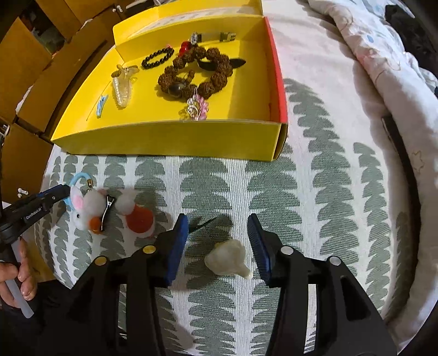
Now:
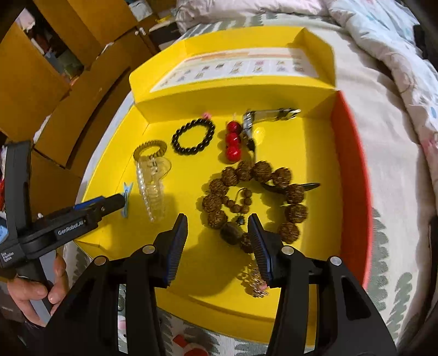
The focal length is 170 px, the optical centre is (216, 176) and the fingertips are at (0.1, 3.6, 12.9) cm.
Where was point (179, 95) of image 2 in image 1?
[150, 34]
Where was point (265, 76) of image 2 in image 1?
[212, 15]
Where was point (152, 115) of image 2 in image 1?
[127, 54]
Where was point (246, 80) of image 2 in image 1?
[198, 18]
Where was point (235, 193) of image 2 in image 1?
[183, 75]
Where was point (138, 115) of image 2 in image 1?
[116, 54]
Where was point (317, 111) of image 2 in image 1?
[251, 34]
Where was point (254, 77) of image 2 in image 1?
[204, 17]
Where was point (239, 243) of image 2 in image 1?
[181, 92]
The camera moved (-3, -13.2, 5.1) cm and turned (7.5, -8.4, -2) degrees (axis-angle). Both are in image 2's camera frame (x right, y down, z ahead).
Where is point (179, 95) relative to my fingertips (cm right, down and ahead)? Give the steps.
Match in image 1: (150, 34)
Lens distortion: too large to triangulate
Depth by eye ≈ 23.1 cm
Right of the camera ≈ -5.6 cm
Down from the camera ≈ -12.2 cm
From the fingertips = (right, down, depth) − fingertips = (-5.6, -12.2, 23.1) − (0.1, 3.6, 12.9) = (-5.7, -15.8, 10.2) cm
Between the fingers? no
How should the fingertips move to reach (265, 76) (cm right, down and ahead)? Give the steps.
Match in image 1: (212, 15)
Lens distortion: too large to triangulate
Depth by eye ≈ 19.3 cm
Right of the camera ≈ 6.6 cm
Down from the camera ≈ -13.4 cm
From the fingertips = (right, down, depth) − fingertips = (6.6, -13.4, 19.3) − (0.1, 3.6, 12.9) = (6.5, -17.0, 6.4) cm
Between the fingers? no
